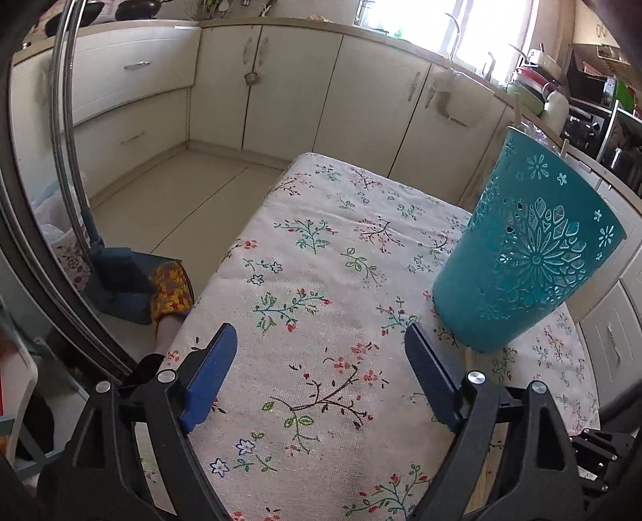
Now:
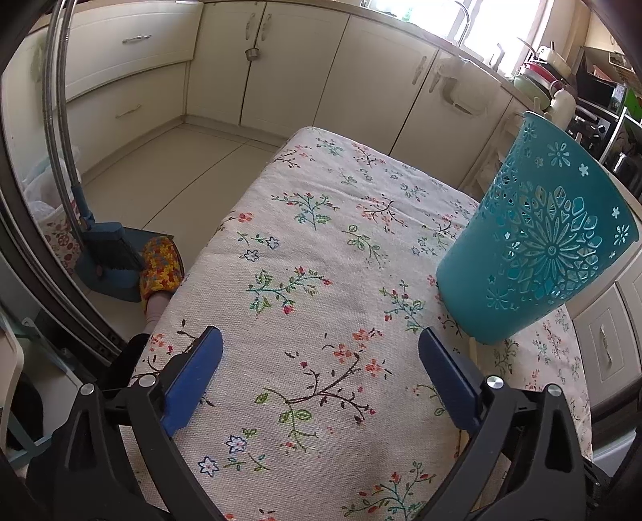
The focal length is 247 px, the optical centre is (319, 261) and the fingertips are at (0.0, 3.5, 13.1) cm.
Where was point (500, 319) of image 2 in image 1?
[493, 328]
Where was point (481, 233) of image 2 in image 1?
[470, 248]
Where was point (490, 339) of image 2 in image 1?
[486, 347]
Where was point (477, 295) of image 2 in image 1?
[470, 306]
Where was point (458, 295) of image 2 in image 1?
[452, 308]
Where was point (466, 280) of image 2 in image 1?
[458, 293]
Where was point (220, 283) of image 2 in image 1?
[229, 305]
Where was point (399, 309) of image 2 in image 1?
[395, 324]
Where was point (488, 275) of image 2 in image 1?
[478, 287]
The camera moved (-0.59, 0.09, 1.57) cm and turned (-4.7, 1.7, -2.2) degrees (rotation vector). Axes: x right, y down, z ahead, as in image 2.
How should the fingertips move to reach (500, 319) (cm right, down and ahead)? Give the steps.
In image 1: (493, 328)
Lens distortion: too large to triangulate
Depth ≈ 14.2 cm
Right of the camera ≈ 13.3 cm
Down from the camera ≈ 4.3 cm
From the fingertips = (right, down, depth) - fingertips = (13.3, 4.3, 14.2) - (0.0, 3.5, 13.1) = (13.3, 0.8, 1.1) cm
Between the fingers? no
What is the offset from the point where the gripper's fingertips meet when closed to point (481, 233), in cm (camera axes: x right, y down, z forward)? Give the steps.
In image 1: (470, 248)
Lens distortion: too large to triangulate
Depth ≈ 14.6 cm
Right of the camera ≈ 11.4 cm
Down from the camera ≈ -1.9 cm
From the fingertips = (right, down, depth) - fingertips = (11.4, -1.9, 14.6) - (0.0, 3.5, 13.1) = (11.4, -5.4, 1.5) cm
Between the fingers? no
